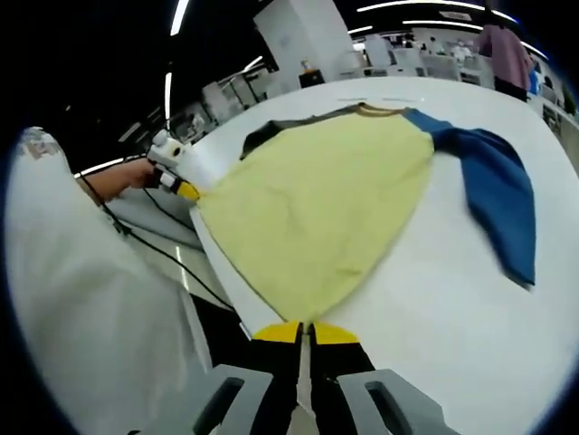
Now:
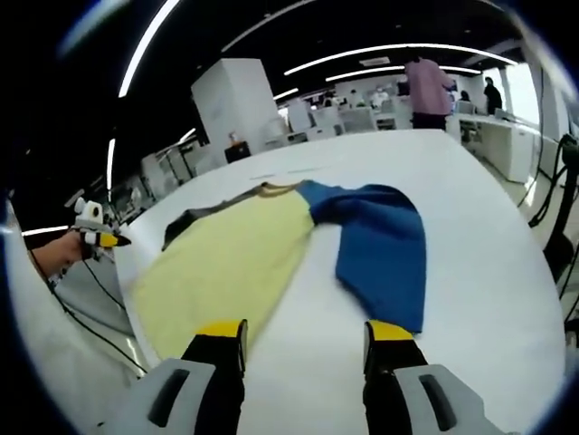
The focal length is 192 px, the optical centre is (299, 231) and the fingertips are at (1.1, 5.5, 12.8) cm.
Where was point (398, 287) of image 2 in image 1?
[519, 235]
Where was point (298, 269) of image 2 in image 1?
[423, 193]
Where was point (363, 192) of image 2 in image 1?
[478, 133]
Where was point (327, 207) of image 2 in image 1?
[447, 136]
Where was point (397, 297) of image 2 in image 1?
[519, 244]
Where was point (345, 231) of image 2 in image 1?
[465, 165]
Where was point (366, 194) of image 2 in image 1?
[482, 136]
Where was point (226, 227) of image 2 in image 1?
[323, 138]
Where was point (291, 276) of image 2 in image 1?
[418, 199]
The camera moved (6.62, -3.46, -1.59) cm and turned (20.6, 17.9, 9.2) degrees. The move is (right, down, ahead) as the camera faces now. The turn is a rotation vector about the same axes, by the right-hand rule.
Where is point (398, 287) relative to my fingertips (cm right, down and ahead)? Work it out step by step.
Match in image 1: (519, 235)
Lens distortion: too large to triangulate
Depth ≈ 14.1 cm
Right of the camera ≈ 8.3 cm
Down from the camera ≈ 4.7 cm
Offset = (right, down, depth) - fingertips = (8.3, 4.7, 14.1) - (1.1, 5.5, 12.8) = (7.2, -0.8, 1.3) cm
If I closed now, would that point be between the fingertips? no
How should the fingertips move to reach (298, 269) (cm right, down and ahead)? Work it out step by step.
Match in image 1: (423, 193)
Lens distortion: too large to triangulate
Depth ≈ 19.7 cm
Right of the camera = (x - centre x) × depth / focal length = (298 - 299) × 19.7 / 192 = -0.1 cm
Down from the camera = (y - centre y) × depth / focal length = (269 - 231) × 19.7 / 192 = 3.9 cm
Offset = (right, down, depth) - fingertips = (-0.1, 3.9, 19.7) - (1.1, 5.5, 12.8) = (-1.2, -1.6, 6.9) cm
If I closed now, would that point be between the fingertips? no
